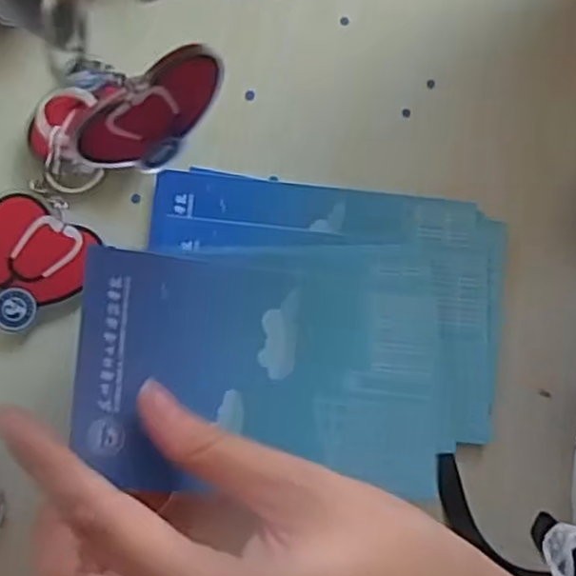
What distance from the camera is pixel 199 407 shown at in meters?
0.246

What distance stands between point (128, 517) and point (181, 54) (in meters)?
0.132

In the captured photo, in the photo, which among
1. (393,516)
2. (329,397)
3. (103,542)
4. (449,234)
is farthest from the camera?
(449,234)

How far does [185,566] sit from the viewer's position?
18.7cm

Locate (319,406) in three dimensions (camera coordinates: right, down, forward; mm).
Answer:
(11, 42, 260)

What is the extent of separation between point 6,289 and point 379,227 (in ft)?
0.499

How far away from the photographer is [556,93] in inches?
12.85

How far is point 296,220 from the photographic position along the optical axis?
29.8 centimetres

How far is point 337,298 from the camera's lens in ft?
0.902

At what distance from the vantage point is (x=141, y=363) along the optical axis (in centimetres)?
24.0

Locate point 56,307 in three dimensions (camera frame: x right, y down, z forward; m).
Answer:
(-0.090, 0.007, 0.275)

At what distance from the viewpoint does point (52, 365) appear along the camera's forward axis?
0.268m

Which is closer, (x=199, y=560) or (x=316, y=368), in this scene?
(x=199, y=560)

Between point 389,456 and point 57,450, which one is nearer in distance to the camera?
point 57,450

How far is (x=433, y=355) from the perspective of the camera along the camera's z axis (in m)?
0.286

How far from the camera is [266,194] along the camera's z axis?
299 mm

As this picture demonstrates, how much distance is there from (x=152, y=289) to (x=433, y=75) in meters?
0.164

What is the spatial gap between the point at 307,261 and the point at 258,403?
6.2cm

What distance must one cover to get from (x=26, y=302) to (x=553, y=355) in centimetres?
21.7

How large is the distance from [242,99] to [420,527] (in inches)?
7.44

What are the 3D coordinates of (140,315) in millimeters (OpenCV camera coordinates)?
(-50, 9, 243)

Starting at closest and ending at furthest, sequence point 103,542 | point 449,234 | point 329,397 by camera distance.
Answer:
point 103,542
point 329,397
point 449,234
